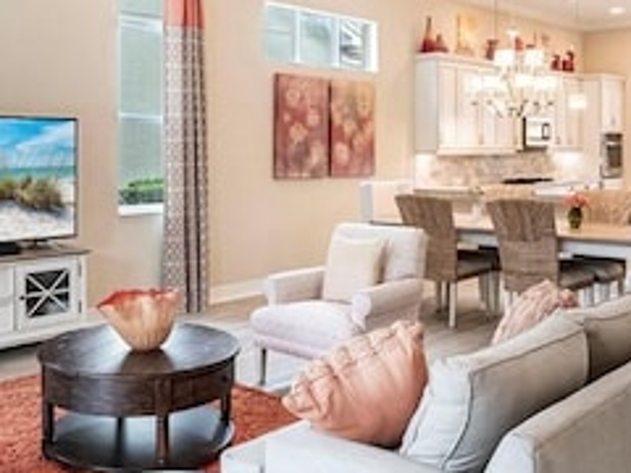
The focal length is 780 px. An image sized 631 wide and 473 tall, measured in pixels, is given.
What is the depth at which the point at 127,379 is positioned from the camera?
9.66 feet

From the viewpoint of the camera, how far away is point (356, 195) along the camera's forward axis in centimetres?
781

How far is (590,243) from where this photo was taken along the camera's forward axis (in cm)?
509

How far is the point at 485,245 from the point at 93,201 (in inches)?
119

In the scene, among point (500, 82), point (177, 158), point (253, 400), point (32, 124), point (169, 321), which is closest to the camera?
point (169, 321)

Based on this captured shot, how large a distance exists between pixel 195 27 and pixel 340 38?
207 cm

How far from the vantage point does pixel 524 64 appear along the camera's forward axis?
268 inches

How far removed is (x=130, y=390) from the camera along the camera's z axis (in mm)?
2950

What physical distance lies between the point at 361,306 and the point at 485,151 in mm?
5600

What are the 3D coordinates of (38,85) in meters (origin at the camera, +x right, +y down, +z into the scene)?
(-1.88, -1.03, 5.06)

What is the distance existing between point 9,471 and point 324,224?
4645 millimetres

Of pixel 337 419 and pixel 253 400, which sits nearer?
pixel 337 419

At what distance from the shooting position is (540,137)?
10132mm

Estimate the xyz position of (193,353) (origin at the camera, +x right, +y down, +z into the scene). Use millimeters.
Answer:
(-514, 470, 3279)

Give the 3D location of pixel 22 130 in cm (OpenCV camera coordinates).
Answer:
(-185, -67, 473)

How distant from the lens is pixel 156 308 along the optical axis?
10.6 feet

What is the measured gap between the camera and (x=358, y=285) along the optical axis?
440 centimetres

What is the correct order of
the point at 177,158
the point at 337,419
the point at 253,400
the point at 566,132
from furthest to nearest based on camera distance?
the point at 566,132, the point at 177,158, the point at 253,400, the point at 337,419

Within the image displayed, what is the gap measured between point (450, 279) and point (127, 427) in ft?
9.78

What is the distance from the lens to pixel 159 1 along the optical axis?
580 cm

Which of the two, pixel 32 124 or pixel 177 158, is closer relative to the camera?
pixel 32 124

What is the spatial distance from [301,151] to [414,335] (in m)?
4.98

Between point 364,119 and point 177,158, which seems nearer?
point 177,158
